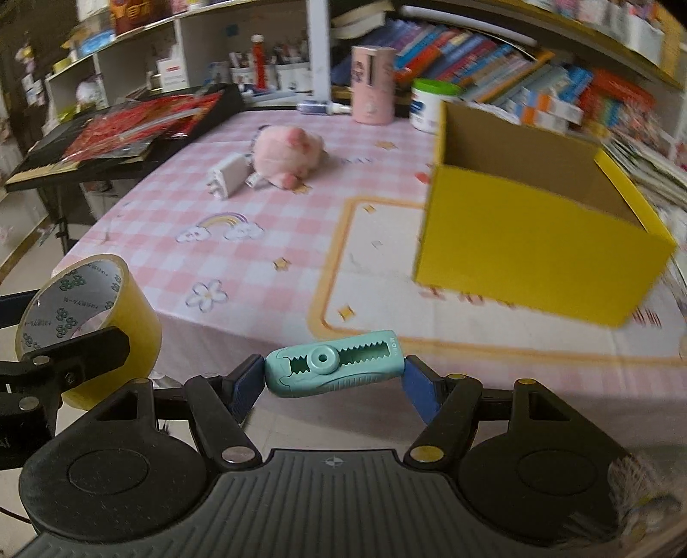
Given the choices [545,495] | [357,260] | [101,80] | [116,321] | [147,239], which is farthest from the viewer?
[101,80]

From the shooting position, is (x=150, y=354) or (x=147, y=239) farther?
(x=147, y=239)

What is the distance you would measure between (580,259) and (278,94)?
86.0 centimetres

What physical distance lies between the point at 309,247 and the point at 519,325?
0.224m

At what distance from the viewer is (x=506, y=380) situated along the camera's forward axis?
223 millimetres

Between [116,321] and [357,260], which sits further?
[357,260]

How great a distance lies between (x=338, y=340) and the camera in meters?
0.137

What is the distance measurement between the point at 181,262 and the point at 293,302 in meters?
0.142

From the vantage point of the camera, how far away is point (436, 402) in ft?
0.314

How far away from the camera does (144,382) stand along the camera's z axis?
0.270 feet

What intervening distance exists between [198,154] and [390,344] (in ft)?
1.822

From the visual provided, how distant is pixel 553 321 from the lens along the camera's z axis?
0.258 metres

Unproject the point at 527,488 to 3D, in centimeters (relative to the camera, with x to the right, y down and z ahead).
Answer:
(3.6, 3.7, 4.2)

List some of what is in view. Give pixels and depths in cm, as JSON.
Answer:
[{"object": "mint-green plastic correction-tape dispenser", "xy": [335, 365], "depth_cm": 12.8}]

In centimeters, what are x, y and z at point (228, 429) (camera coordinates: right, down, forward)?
(-2.4, 3.3, 6.5)

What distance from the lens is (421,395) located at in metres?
0.109

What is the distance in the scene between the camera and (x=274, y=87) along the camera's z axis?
2.647 ft

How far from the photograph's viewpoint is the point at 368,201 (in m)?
0.393
